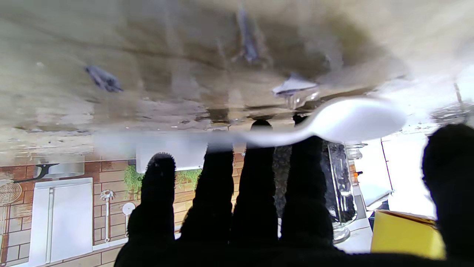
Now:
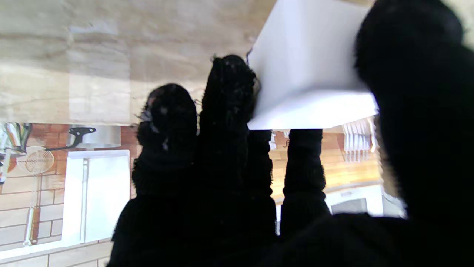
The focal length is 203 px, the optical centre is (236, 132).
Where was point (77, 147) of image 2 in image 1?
[44, 178]
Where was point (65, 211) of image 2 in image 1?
[32, 235]
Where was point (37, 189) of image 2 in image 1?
[6, 217]
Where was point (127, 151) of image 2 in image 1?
[90, 178]
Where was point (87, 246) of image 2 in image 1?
[53, 265]
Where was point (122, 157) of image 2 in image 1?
[86, 184]
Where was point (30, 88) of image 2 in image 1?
[3, 158]
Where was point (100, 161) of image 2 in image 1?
[65, 189]
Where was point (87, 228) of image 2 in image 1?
[52, 250]
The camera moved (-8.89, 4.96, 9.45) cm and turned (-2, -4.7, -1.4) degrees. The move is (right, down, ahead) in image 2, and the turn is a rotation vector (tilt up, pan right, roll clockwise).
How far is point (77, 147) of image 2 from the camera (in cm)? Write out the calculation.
In image 1: (44, 178)
Lens distortion: small
With the camera's turn undone = (44, 178) rotated by (2, 4.7, 1.4) degrees = (74, 164)
Parallax in y = 164 - 147 = 17 px
Pixels from centre = 164 - 132 = 32 px
Depth = (focal length × move down - pixels from centre × move ahead) / parallax = (203 × 4.96 - 32 × 9.45) / 17 = (1006.88 - 302.4) / 17 = 704.48 / 17 = 41.4 cm
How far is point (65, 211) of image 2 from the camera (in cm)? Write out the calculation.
In image 1: (32, 235)
Lens distortion: too large to triangulate
Estimated depth ≈ 39.6 cm
